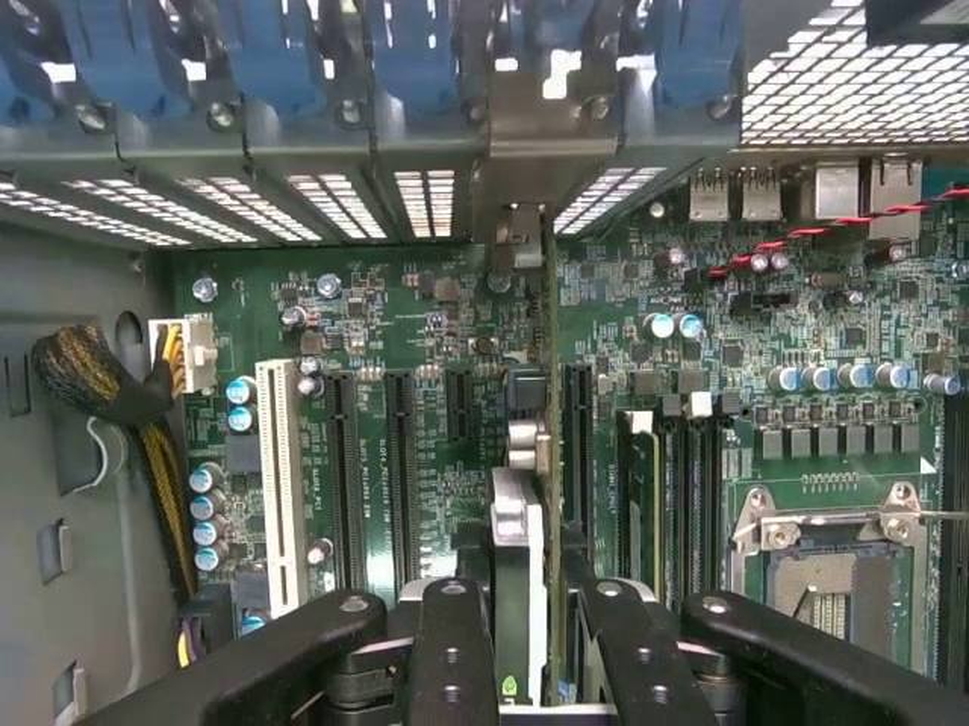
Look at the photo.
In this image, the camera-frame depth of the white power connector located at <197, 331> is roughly 191 millimeters.
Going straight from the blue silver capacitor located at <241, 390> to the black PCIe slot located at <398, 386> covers 53 millimeters.
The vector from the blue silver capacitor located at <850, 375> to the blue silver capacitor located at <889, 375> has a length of 14 millimeters.
